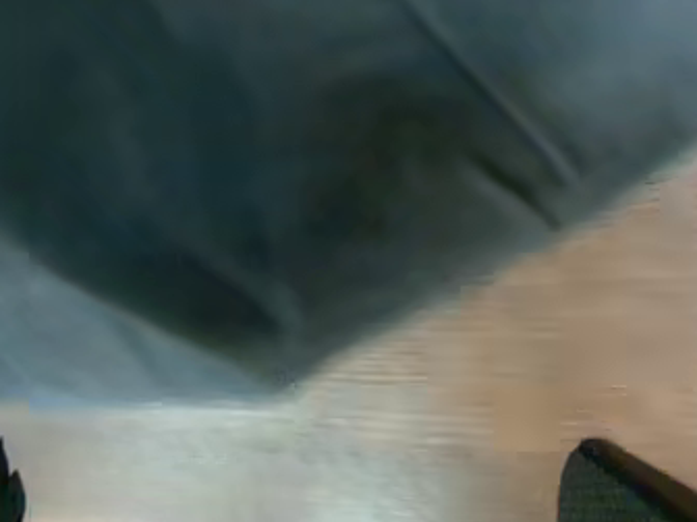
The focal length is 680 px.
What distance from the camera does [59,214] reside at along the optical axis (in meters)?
0.14

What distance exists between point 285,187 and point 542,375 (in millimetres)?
61

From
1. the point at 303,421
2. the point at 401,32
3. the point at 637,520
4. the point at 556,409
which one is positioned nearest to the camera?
the point at 637,520

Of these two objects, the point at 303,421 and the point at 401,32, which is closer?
the point at 401,32

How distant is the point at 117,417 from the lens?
19.4 centimetres

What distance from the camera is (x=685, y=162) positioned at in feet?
0.33

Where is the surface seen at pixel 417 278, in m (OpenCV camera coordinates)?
(0.013, 0.003, 0.129)

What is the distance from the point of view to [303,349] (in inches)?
5.83

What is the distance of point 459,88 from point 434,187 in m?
0.02

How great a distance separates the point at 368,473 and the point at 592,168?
96 millimetres

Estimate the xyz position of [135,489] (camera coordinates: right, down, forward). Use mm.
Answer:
(-69, 73, 214)

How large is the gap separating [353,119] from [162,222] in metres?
0.05

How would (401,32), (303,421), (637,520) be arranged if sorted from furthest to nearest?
(303,421)
(401,32)
(637,520)

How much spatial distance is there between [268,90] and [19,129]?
5.3cm

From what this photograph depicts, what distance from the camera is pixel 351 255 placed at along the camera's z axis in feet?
0.43

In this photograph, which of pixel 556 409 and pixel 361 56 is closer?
pixel 361 56

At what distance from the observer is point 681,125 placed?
9.9 cm

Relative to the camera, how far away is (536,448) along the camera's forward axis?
0.14 m

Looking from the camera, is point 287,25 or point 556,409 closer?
point 287,25

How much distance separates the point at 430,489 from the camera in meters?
0.16

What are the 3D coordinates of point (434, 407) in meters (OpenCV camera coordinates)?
(0.018, 0.031, 0.147)

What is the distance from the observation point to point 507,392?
0.14 metres

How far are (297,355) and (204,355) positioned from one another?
2.1 centimetres
